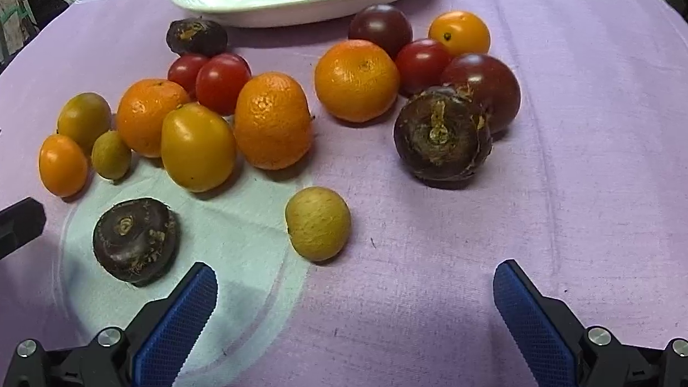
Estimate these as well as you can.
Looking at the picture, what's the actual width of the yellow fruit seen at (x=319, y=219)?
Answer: 2.4 cm
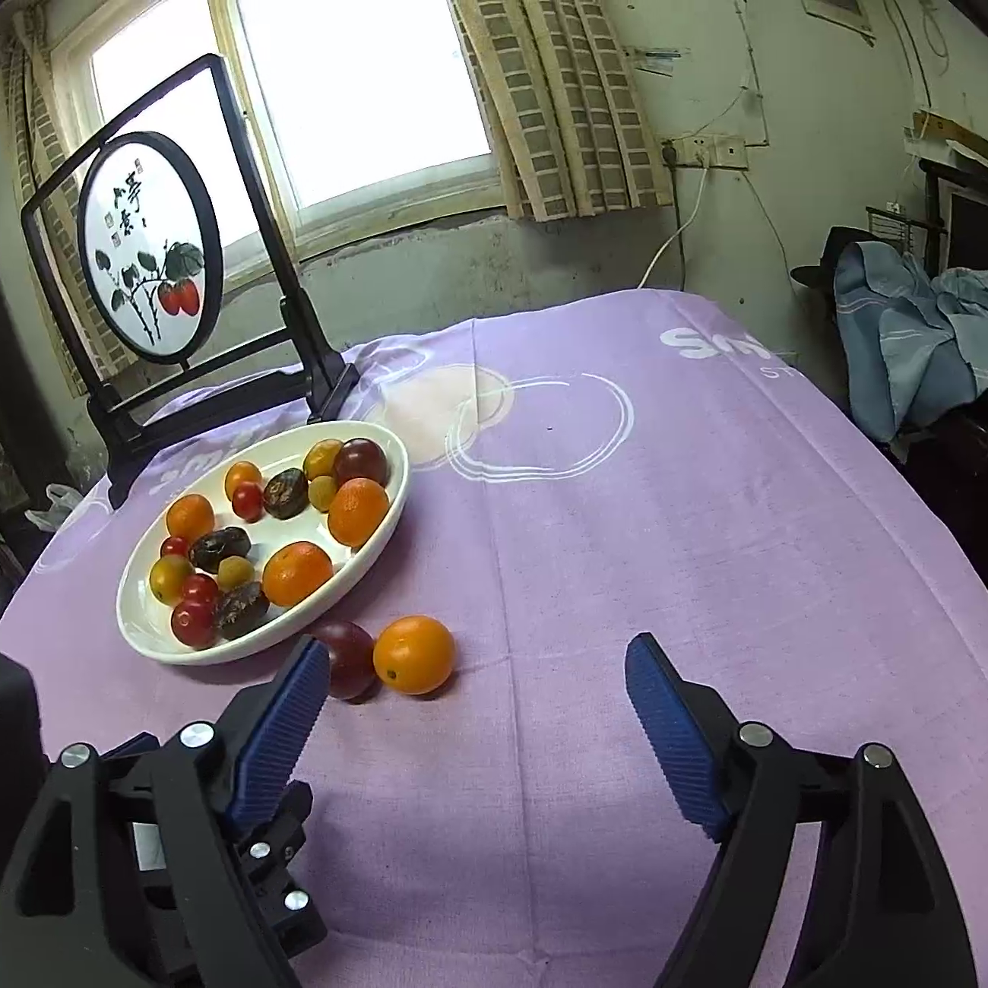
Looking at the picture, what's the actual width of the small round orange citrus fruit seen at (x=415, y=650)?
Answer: 3.7 cm
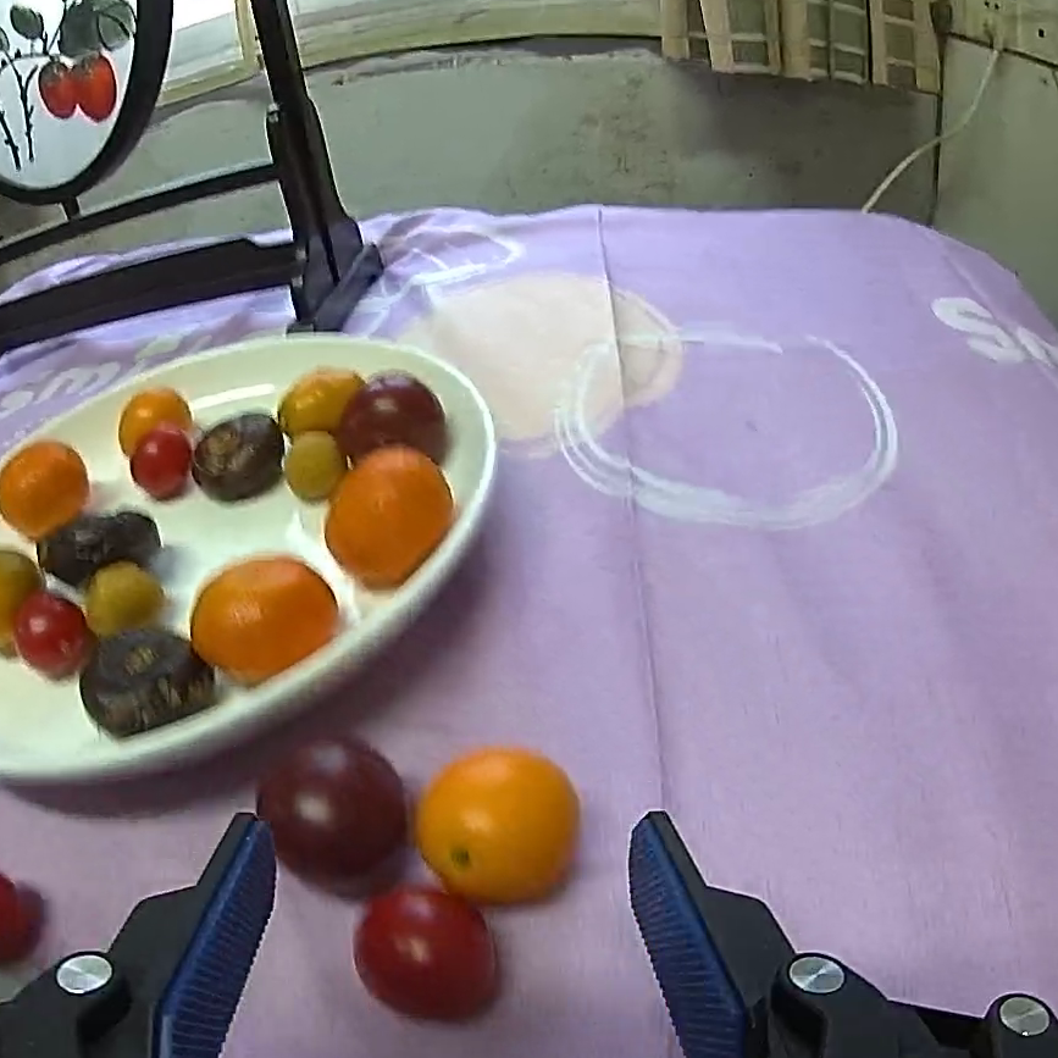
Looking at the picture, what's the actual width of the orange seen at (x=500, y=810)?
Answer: 3.7 cm
